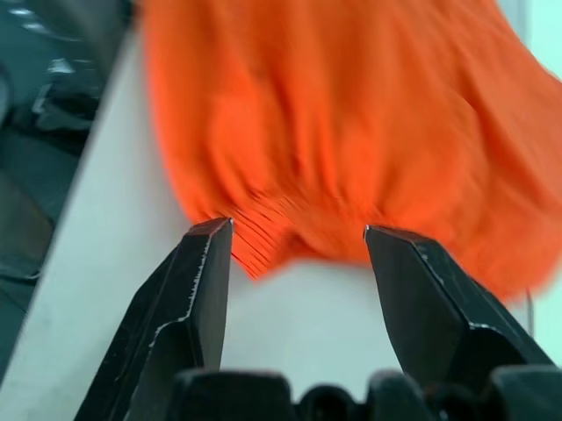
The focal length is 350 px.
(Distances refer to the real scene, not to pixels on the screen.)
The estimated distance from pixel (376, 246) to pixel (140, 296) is 0.062m.
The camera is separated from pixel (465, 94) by 0.269m.
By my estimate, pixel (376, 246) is 0.096m from the camera.
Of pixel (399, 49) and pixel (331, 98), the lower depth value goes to pixel (331, 98).
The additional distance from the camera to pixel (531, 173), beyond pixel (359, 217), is 0.065m.
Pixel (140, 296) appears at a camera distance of 0.064m.
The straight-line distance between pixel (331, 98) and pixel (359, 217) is 0.070m.
